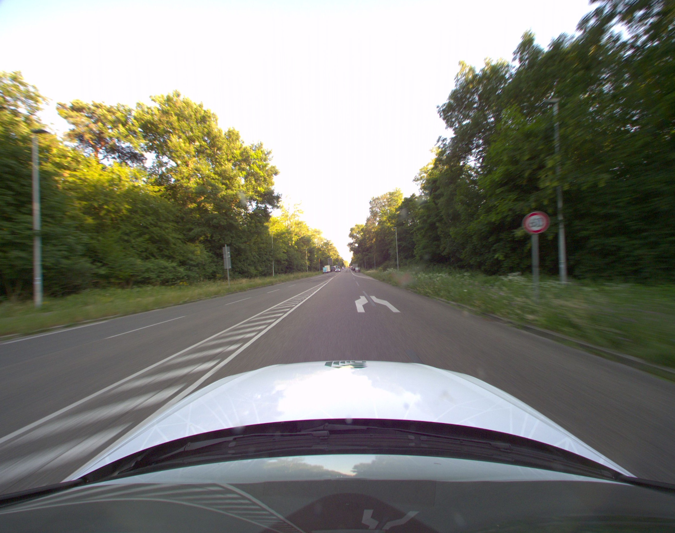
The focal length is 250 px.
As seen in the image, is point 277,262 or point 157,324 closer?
point 157,324

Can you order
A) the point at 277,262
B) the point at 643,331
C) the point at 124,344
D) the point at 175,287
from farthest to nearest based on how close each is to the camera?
the point at 277,262 > the point at 175,287 > the point at 124,344 > the point at 643,331

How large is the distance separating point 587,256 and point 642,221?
2.04 m

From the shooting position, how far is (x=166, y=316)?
10.4m

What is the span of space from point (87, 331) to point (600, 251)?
19.7 meters

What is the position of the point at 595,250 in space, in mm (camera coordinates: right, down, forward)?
(11157, -642, 11131)

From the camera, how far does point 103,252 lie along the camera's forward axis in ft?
63.7

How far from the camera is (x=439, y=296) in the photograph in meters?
12.3

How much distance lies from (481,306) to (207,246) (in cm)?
2953

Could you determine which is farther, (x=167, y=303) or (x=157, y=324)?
(x=167, y=303)

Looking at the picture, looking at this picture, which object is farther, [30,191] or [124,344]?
[30,191]

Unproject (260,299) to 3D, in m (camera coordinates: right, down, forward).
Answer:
(-4.66, 1.96, 14.47)

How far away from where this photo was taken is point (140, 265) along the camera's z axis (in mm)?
18762

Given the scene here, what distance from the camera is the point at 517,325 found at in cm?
654

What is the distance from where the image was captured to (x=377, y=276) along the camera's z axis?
36001 mm

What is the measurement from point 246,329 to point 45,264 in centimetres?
1346

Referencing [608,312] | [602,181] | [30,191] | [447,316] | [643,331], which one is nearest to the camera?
[643,331]

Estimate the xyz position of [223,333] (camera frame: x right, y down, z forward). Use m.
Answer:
(-3.00, 1.72, 6.38)

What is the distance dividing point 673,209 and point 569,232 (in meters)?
3.52

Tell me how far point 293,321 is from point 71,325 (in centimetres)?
872

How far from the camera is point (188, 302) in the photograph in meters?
15.1

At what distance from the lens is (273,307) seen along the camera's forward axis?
1066 centimetres

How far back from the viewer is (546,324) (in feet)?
19.4
